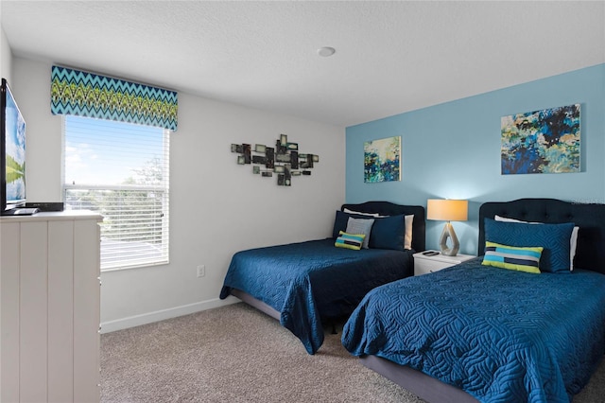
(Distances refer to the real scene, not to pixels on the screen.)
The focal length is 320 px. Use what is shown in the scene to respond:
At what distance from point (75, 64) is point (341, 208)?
11.3ft

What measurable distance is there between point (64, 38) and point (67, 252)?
1.66 metres

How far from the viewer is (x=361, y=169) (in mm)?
4555

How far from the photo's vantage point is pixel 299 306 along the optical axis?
2.62 meters

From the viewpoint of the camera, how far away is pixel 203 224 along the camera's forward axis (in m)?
3.46

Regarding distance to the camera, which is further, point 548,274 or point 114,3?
point 548,274

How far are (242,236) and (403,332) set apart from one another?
235 centimetres

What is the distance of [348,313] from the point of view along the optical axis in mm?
2898

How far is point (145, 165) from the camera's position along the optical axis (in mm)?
3113

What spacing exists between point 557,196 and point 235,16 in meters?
3.00

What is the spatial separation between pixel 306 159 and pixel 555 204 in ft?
8.91

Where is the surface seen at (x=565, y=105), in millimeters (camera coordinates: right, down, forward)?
(2272, -828, 2754)

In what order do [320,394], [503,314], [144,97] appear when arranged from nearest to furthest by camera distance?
[503,314]
[320,394]
[144,97]

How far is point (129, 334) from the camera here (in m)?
2.84

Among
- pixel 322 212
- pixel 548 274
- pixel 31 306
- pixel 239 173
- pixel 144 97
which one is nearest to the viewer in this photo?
pixel 31 306

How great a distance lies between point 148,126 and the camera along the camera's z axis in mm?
3084

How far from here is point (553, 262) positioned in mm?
2463

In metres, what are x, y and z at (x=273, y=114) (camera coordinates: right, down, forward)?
(-0.36, -1.09, 4.03)

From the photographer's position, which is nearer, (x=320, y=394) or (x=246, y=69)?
(x=320, y=394)

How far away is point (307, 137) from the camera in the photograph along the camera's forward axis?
14.3 feet

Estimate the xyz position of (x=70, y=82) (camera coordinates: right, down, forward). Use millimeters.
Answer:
(-1925, -984, 2646)

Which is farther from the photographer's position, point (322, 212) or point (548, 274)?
point (322, 212)

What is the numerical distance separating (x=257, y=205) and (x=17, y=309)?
270cm
